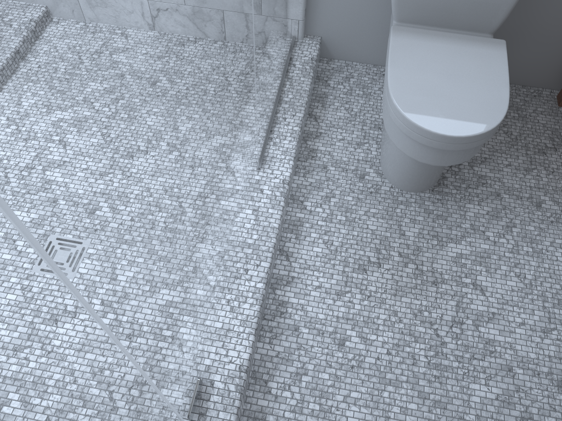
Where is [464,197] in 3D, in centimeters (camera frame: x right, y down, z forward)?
(66, -5, 175)

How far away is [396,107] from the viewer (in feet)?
4.45

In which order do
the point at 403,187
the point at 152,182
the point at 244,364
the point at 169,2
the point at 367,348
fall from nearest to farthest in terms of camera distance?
the point at 244,364 < the point at 367,348 < the point at 403,187 < the point at 152,182 < the point at 169,2

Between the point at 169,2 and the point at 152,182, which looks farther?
the point at 169,2

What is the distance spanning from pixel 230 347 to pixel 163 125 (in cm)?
107

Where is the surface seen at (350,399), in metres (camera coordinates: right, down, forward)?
(0.19, 0.53, 1.37)

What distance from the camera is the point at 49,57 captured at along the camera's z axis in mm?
2470

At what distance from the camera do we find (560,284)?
157 centimetres

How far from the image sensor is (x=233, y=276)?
1.45 meters

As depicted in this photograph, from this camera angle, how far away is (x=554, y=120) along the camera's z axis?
1.97 metres

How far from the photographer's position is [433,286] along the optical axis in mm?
1558

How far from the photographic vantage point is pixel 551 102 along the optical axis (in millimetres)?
2020

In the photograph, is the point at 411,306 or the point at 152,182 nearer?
the point at 411,306

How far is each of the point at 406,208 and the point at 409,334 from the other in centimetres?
46

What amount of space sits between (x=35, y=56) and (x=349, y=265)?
198 cm

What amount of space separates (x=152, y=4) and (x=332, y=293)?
1657 mm

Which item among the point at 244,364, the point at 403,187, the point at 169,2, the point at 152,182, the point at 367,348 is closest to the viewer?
the point at 244,364

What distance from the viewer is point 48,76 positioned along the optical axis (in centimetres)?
242

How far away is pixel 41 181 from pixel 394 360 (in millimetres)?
1726

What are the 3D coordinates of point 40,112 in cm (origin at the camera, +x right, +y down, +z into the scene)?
(-116, -47, 235)

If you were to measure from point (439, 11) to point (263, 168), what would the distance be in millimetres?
769

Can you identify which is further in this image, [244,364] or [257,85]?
[257,85]

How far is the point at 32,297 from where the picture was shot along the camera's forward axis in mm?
2036
